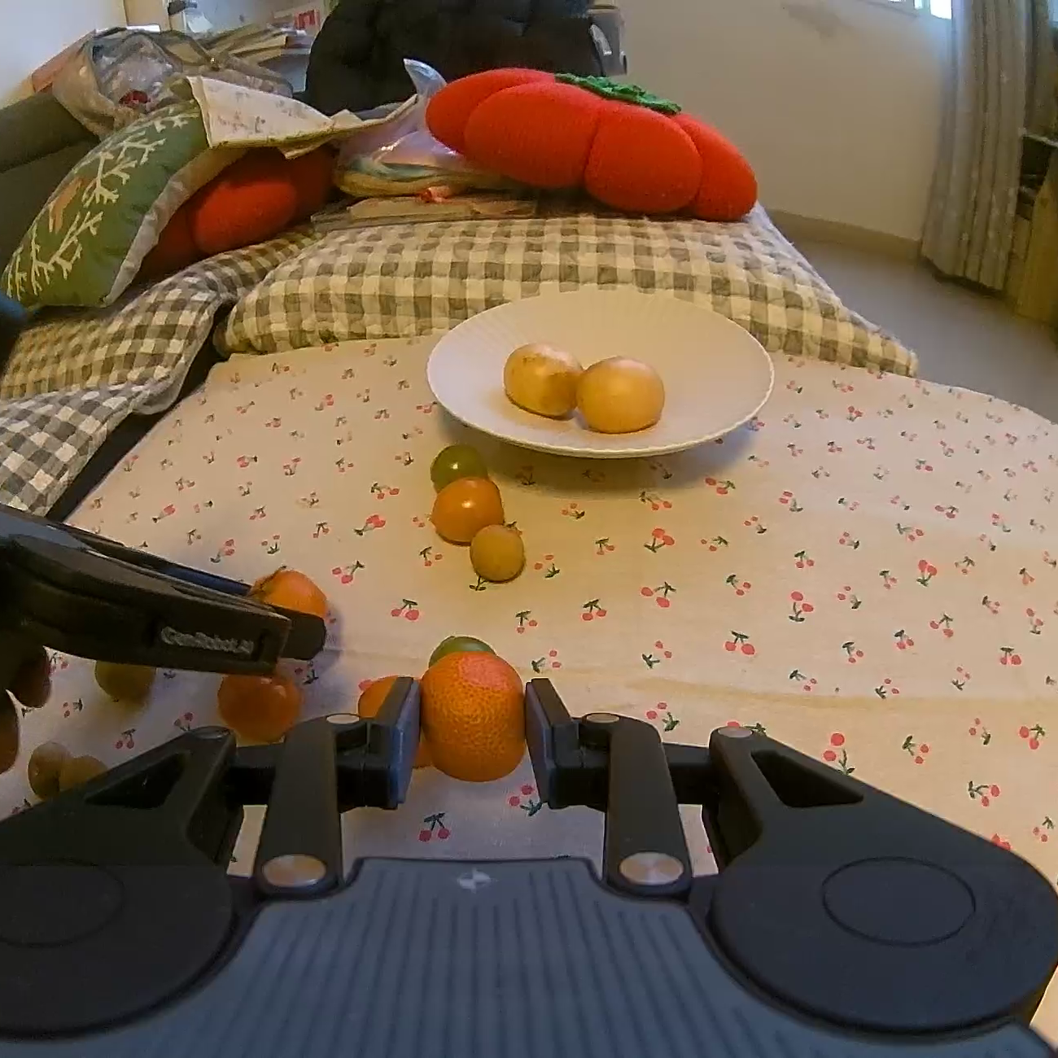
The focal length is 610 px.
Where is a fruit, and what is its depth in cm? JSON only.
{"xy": [474, 710], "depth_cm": 13.2}
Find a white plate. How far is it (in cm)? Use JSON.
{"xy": [718, 373], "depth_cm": 34.6}
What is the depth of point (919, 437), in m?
0.336
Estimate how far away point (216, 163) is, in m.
0.543
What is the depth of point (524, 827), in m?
0.197
